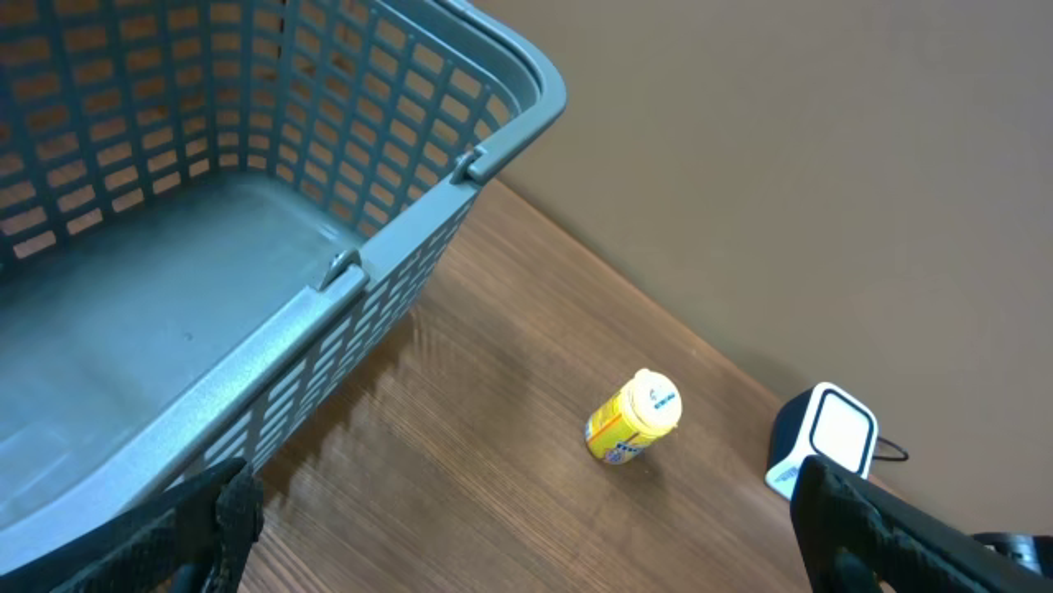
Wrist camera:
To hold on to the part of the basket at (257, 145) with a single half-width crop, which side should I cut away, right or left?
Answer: right
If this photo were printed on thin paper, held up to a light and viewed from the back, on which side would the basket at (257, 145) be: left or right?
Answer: right
